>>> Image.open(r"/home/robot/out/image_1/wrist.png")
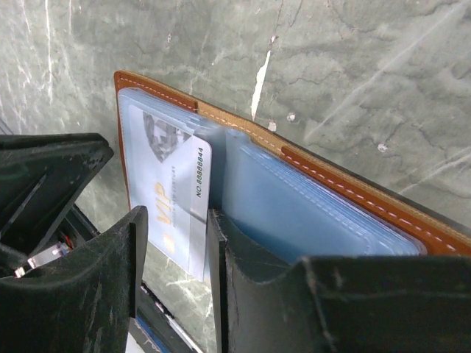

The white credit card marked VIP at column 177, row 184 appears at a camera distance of 149 millimetres.
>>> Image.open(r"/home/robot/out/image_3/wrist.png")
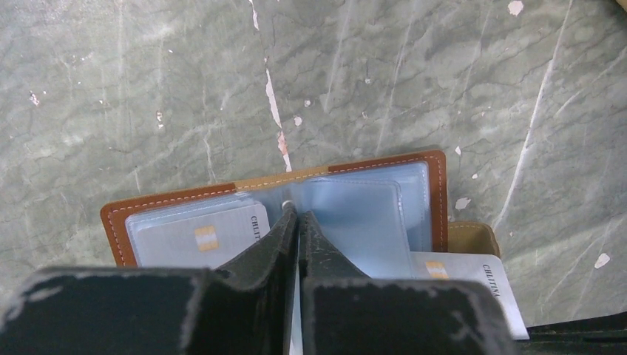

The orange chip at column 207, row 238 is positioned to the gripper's left.
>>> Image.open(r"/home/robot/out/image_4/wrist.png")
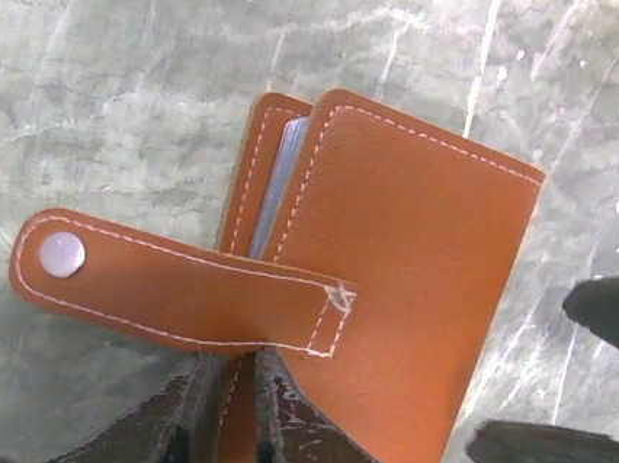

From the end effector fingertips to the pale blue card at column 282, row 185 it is 42 millimetres.
